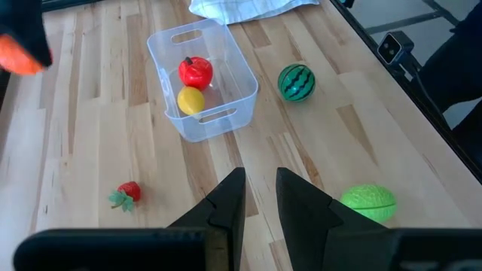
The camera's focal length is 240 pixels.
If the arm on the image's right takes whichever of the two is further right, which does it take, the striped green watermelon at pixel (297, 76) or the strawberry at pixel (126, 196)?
the striped green watermelon

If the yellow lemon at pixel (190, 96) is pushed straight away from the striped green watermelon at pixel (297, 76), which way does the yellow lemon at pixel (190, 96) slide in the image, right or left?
left

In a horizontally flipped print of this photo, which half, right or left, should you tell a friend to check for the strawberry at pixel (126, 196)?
right

